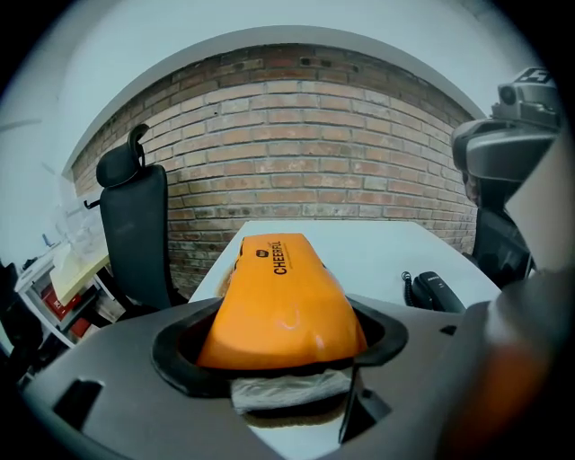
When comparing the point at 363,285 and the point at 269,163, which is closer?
the point at 363,285

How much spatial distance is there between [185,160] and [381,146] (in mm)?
783

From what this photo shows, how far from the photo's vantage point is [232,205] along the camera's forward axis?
527 mm

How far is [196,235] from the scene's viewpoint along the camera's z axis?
1.946 ft

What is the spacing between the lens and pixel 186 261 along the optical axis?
0.668 metres

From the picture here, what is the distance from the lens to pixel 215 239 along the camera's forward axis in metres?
0.599

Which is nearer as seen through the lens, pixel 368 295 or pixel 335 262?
pixel 368 295

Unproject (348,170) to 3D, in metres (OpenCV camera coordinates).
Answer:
(0.235, -0.231, 0.461)

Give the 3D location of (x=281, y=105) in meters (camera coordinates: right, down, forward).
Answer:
(-0.015, -0.433, 0.366)

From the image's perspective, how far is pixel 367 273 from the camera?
27.5 cm

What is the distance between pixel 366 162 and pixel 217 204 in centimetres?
61.6

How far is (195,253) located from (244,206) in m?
0.403

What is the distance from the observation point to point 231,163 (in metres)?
0.457

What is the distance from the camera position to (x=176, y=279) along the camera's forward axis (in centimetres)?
74.3

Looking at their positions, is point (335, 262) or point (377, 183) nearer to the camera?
point (335, 262)

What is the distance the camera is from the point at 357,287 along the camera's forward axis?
0.247 metres

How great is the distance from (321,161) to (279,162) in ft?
0.492

